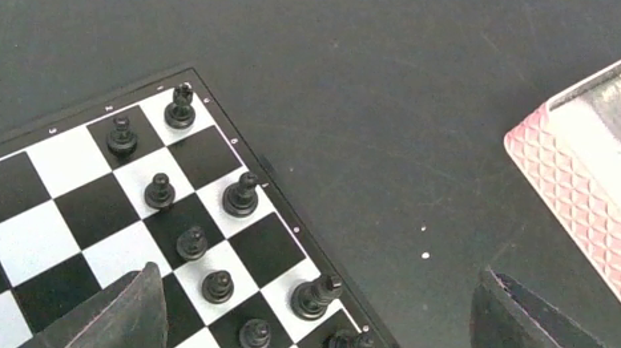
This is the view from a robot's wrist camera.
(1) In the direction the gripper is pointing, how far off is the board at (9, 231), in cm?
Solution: 12.5
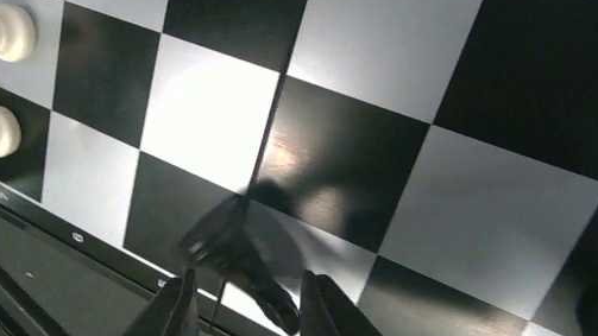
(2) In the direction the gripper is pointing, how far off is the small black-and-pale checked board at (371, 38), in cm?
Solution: 2.1
